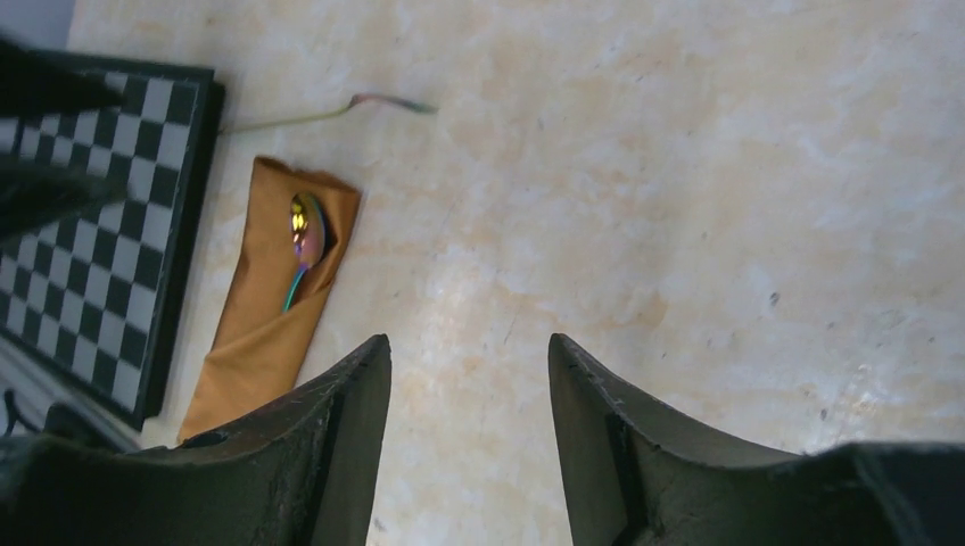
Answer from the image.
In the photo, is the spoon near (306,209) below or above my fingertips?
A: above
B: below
A
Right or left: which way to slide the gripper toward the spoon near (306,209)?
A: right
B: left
B
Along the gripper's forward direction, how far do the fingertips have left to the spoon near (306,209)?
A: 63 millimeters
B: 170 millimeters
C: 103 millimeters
B
